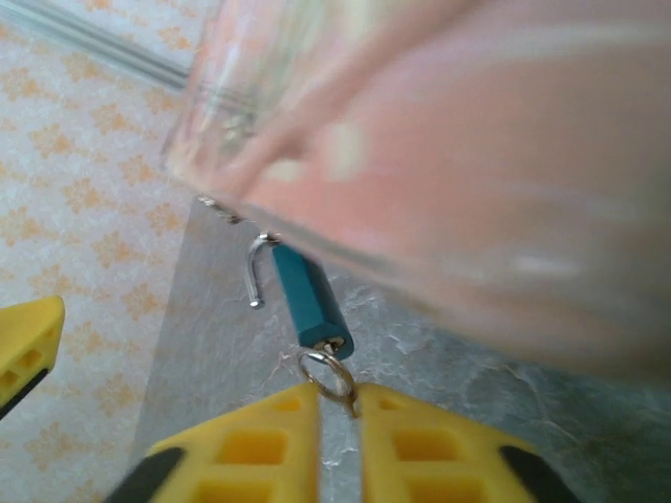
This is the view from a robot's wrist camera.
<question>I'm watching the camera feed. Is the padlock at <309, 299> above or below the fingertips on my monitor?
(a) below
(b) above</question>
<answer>b</answer>
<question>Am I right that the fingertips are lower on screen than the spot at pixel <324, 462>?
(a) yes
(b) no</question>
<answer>b</answer>
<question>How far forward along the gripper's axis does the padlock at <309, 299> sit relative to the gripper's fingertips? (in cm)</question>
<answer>1.6 centimeters.</answer>
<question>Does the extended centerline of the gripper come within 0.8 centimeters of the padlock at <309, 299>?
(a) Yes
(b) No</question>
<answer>b</answer>
